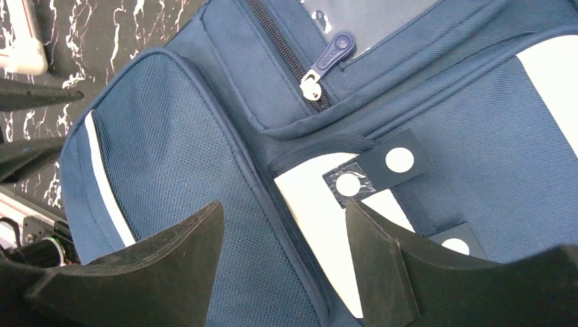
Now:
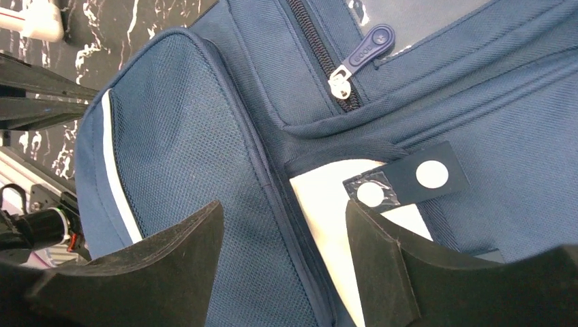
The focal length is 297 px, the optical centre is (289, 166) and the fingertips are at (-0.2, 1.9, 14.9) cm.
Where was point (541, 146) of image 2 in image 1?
[490, 125]
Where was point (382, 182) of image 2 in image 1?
[357, 172]
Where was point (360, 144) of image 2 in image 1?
[334, 139]
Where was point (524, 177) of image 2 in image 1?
[479, 154]
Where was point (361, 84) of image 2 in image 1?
[330, 86]
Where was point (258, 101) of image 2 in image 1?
[238, 110]
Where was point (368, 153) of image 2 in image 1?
[342, 147]
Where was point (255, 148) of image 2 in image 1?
[240, 152]
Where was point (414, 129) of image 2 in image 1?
[380, 121]
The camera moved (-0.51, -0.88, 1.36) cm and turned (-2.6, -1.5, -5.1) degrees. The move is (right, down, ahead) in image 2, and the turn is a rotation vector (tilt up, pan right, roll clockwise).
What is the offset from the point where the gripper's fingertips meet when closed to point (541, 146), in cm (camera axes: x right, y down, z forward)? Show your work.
Match in image 1: (490, 125)
Lens distortion: small
Without the rotation = (490, 125) rotated by (2.6, 1.5, 5.1) degrees = (506, 129)
Shift in x = 506 - 541 = -35 px
Pixels from centre = 506 - 289 = 217 px
Depth = (focal length × move right - pixels from centre × move ahead) / shift = (297 × (-0.51) - 217 × 1.36) / (-35) = (-151.47 - 295.12) / (-35) = -446.59 / (-35) = 12.8 cm
Right of the camera ≈ 11.1 cm
Down from the camera ≈ -0.9 cm
From the fingertips = (right, down, depth) - fingertips = (11.1, -0.9, 12.8) - (-0.2, 1.9, 14.9) = (11.3, -2.8, -2.1) cm
Between the fingers? no
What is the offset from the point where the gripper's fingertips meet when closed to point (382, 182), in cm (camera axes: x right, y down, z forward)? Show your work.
Match in image 1: (357, 172)
Lens distortion: small
Without the rotation = (357, 172) rotated by (2.6, 1.5, 5.1) degrees = (365, 165)
Shift in x = 365 - 382 = -17 px
Pixels from centre = 365 - 289 = 76 px
Depth = (focal length × move right - pixels from centre × move ahead) / shift = (297 × (-0.51) - 76 × 1.36) / (-17) = (-151.47 - 103.36) / (-17) = -254.83 / (-17) = 15.0 cm
Right of the camera = (x - centre x) × depth / focal length = (382 - 289) × 15.0 / 297 = 4.7 cm
Down from the camera = (y - centre y) × depth / focal length = (182 - 166) × 15.0 / 297 = 0.8 cm
From the fingertips = (right, down, depth) - fingertips = (4.7, 0.8, 15.0) - (-0.2, 1.9, 14.9) = (4.9, -1.1, 0.1) cm
Between the fingers? maybe
